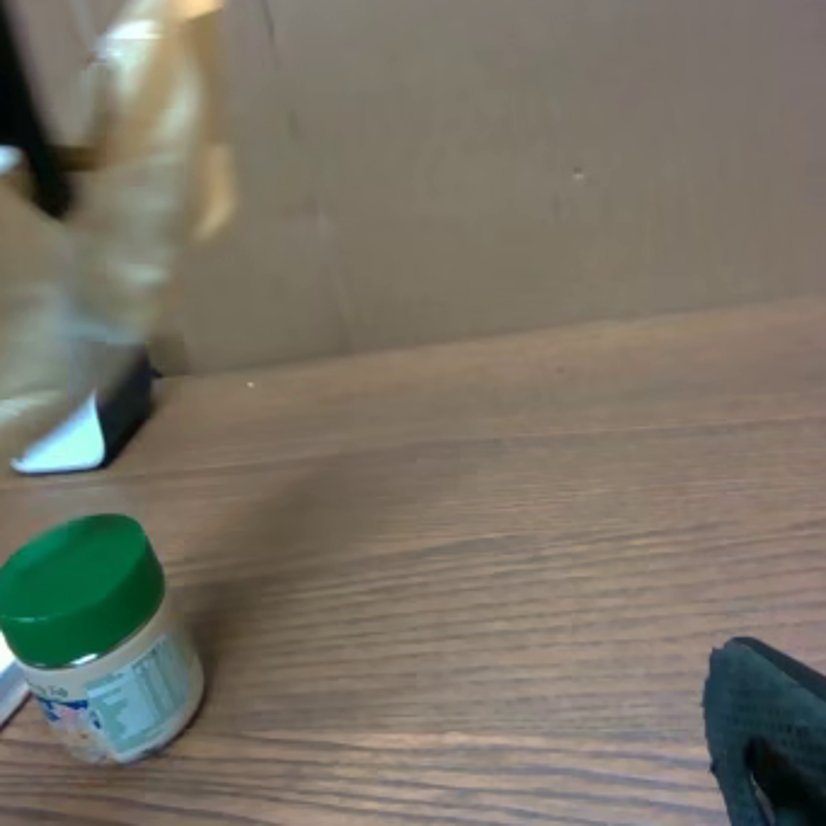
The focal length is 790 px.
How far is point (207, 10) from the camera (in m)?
0.31
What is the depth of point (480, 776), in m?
0.28
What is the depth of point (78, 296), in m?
0.28
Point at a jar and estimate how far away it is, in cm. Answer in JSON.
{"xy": [100, 643], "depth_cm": 29.6}
